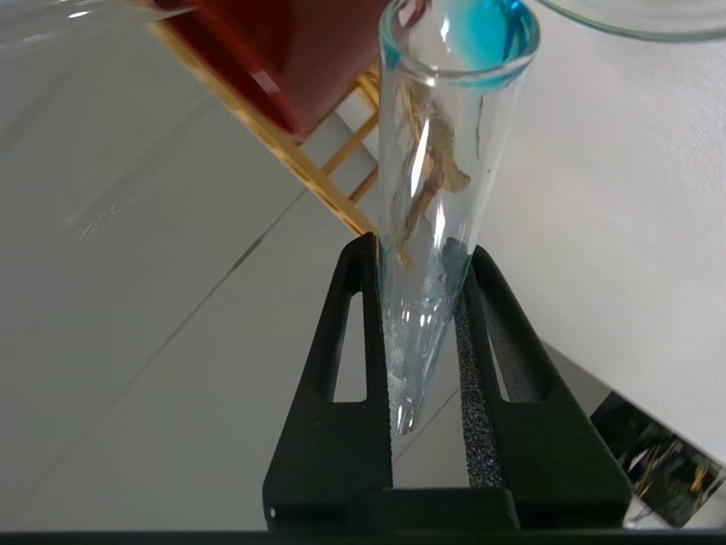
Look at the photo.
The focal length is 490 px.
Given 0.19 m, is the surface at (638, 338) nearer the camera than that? No.
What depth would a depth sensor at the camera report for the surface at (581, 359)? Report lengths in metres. Around 0.614 m.
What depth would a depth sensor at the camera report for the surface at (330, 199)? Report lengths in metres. Around 0.301 m.
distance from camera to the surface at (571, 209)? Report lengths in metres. Around 0.282 m.
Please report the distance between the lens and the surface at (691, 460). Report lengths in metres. Around 2.525 m.
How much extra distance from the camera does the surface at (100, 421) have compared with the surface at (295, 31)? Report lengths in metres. Around 0.435 m.
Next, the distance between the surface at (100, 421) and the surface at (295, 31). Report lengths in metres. Around 0.566 m.
